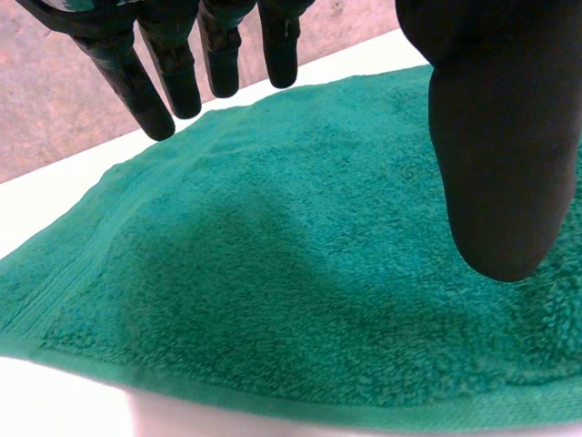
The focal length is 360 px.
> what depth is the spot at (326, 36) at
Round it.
Approximately 67 centimetres
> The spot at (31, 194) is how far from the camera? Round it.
Approximately 43 centimetres
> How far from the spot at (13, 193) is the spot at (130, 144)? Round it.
Approximately 15 centimetres
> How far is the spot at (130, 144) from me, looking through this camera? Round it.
Approximately 50 centimetres
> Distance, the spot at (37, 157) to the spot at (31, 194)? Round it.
Approximately 11 centimetres
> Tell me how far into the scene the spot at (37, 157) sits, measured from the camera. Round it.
Approximately 50 centimetres
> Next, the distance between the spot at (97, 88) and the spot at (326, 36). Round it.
Approximately 41 centimetres
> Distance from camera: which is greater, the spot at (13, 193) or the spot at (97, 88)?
The spot at (97, 88)
